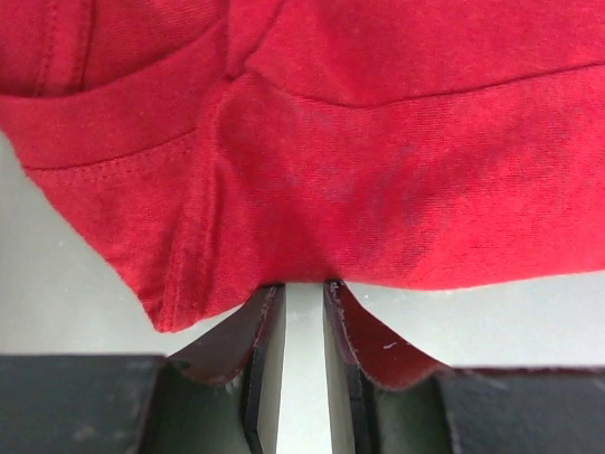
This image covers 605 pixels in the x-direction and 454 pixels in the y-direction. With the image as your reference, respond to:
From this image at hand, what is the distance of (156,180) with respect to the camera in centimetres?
12.5

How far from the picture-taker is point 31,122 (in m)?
0.112

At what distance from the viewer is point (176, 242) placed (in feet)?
0.439

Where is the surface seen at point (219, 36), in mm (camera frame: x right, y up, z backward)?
(-21, 49, -110)

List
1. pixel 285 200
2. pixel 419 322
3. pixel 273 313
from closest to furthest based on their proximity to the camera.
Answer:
pixel 273 313
pixel 285 200
pixel 419 322

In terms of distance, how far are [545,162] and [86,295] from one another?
0.151 m

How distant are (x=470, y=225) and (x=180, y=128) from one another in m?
0.087

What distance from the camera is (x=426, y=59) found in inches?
4.50

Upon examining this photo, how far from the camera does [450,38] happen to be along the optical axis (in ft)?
0.369

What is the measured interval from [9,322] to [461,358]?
168 millimetres

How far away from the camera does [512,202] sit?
0.126 m

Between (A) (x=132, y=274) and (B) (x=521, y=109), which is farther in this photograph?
(A) (x=132, y=274)

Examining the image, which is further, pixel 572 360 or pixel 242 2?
pixel 572 360

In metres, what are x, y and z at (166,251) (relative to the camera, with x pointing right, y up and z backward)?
(-0.043, -0.008, -0.136)

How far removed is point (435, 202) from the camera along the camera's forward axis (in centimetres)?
12.7

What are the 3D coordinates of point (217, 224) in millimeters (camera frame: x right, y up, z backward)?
(-26, 1, -132)

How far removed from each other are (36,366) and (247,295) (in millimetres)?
111

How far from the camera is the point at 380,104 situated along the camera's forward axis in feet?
0.390

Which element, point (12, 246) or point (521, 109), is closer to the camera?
point (521, 109)

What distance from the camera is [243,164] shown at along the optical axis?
4.90 inches

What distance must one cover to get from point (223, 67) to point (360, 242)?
0.064m

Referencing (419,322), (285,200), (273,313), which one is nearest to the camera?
(273,313)

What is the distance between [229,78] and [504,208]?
0.281ft
